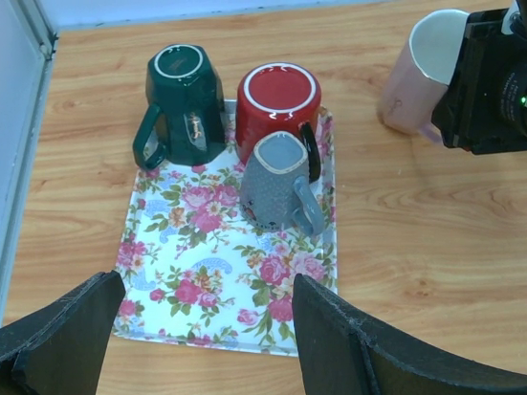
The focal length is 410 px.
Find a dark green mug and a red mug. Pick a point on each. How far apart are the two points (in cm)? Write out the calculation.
Dark green mug: pixel (182, 121), depth ≈ 42.0 cm
Red mug: pixel (277, 90), depth ≈ 40.3 cm
Offset across the image ≈ 9.8 cm
Depth offset = 42.0 − 40.3 = 1.7 cm
Straight-line distance = √(offset across the image² + depth offset²) = √(9.8² + 1.7²) = 9.9 cm
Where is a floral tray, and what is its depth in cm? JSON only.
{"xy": [208, 270], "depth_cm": 41.5}
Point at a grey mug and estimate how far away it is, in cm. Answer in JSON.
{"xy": [277, 200], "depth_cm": 38.0}
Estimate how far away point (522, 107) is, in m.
0.260
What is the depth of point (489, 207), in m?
0.424
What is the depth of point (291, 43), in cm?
56.1
